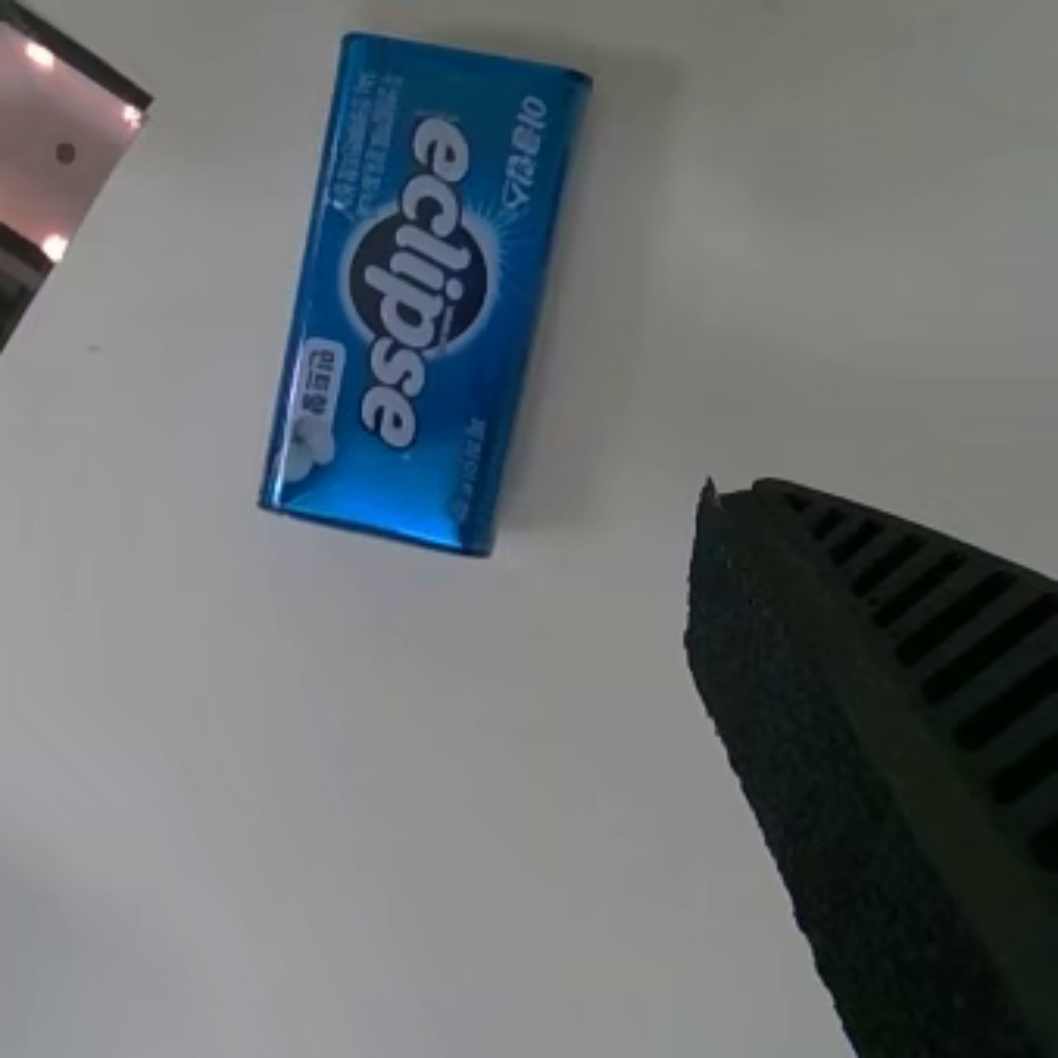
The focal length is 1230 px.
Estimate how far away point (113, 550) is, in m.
0.221
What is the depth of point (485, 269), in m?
0.183
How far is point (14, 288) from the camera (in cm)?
21.8
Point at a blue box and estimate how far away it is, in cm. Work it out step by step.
Location: (444, 145)
Opposite edges: (372, 532), (468, 54)
Size in pixels = sqrt((468 - 372)**2 + (532 - 54)**2) = 488 px
True size ~ 7.3 cm
Depth = focal length * true size / size in pixels = 1230 * 7.3 / 488 = 18.4 cm
